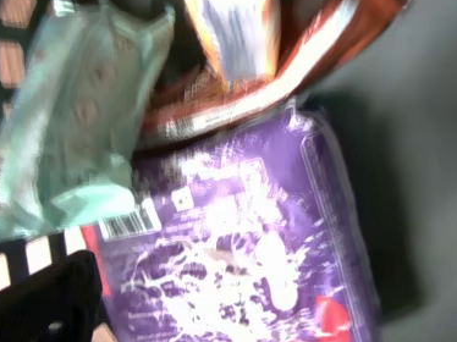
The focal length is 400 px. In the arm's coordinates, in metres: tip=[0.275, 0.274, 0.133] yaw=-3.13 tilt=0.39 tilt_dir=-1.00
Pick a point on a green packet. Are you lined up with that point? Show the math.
Green packet: pixel (49, 187)
Going straight down, the gripper lands at: (320, 200)
Gap right in the picture ≈ -0.100 m
Gap up in the picture ≈ 0.005 m
Picture right, in the arm's axes = (cos(yaw), sin(yaw)) = (cos(-3.13), sin(-3.13)) = (-1.000, -0.012)
Picture up, in the arm's axes = (-sin(yaw), cos(yaw)) = (0.012, -1.000)
Move = gap right · picture right + gap up · picture up = -0.100 · (-1.000, -0.012) + 0.005 · (0.012, -1.000) = (0.100, -0.004) m
Goal = tip + move = (0.275, 0.274) + (0.100, -0.004) = (0.375, 0.270) m
Length of the move = √(0.100² + (-0.004)²) = 0.100 m
Lined up (within 0.02 m)? 0.100 ≥ 0.02, so no
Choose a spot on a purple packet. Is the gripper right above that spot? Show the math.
Purple packet: pixel (233, 263)
Going straight down, the gripper lands at: (320, 200)
Gap right in the picture ≈ -0.034 m
Gap up in the picture ≈ -0.028 m
Picture right, in the arm's axes = (cos(yaw), sin(yaw)) = (cos(-3.13), sin(-3.13)) = (-1.000, -0.012)
Picture up, in the arm's axes = (-sin(yaw), cos(yaw)) = (0.012, -1.000)
Move = gap right · picture right + gap up · picture up = -0.034 · (-1.000, -0.012) + (-0.028) · (0.012, -1.000) = (0.034, 0.028) m
Goal = tip + move = (0.275, 0.274) + (0.034, 0.028) = (0.309, 0.302) m
Length of the move = √(0.034² + 0.028²) = 0.044 m
Lined up (within 0.02 m)? 0.044 ≥ 0.02, so no
